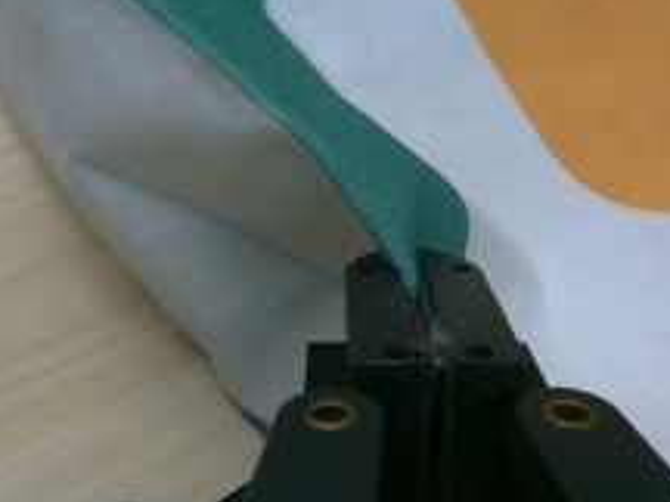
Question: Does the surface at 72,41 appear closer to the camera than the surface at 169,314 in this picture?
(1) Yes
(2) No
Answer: (2)

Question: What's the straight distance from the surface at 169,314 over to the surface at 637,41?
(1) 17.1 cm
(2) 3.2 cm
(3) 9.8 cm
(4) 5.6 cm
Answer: (1)

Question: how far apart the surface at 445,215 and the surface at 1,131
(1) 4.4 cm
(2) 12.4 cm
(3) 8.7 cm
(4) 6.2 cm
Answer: (2)

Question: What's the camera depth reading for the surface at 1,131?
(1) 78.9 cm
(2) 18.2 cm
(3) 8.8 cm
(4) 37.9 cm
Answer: (2)

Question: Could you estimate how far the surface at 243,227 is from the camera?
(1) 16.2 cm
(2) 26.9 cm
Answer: (1)

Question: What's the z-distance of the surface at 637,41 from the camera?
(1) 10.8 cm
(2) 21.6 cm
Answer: (2)

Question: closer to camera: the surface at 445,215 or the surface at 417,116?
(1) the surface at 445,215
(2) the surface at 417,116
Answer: (1)

